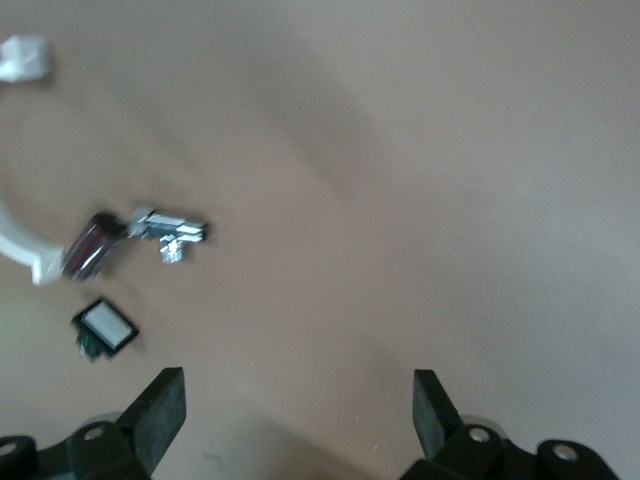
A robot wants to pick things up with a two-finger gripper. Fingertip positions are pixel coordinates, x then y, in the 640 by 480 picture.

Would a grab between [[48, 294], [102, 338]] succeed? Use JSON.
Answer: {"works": false, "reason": "misses"}

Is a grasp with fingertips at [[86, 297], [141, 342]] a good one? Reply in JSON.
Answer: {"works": true}

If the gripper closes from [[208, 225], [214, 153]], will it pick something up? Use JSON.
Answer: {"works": false, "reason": "finger_hits_object"}

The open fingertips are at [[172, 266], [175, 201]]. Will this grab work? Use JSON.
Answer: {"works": true}

